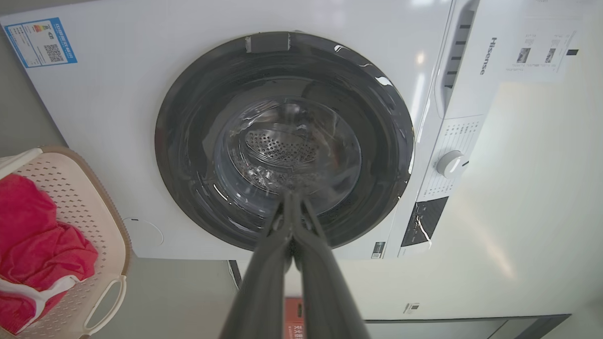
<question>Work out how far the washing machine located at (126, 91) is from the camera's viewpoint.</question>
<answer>40.0 centimeters</answer>
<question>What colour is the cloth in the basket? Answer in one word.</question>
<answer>Red</answer>
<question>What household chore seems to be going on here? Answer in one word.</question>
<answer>Laundry</answer>
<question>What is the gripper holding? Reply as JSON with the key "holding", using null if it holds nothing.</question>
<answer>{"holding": null}</answer>
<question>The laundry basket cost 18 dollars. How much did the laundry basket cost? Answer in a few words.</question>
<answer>18 dollars</answer>
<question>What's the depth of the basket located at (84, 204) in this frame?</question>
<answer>42.5 centimeters</answer>
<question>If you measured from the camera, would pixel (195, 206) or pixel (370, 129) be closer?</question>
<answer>pixel (370, 129)</answer>
